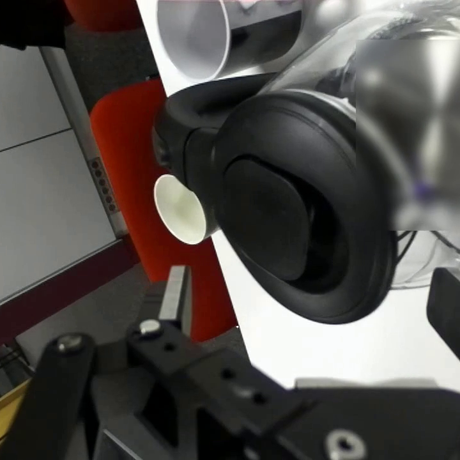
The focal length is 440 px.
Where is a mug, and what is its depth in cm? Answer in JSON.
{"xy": [243, 43], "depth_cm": 35.1}
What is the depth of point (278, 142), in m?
0.182
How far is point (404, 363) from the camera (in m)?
0.485
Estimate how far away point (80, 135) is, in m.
2.113
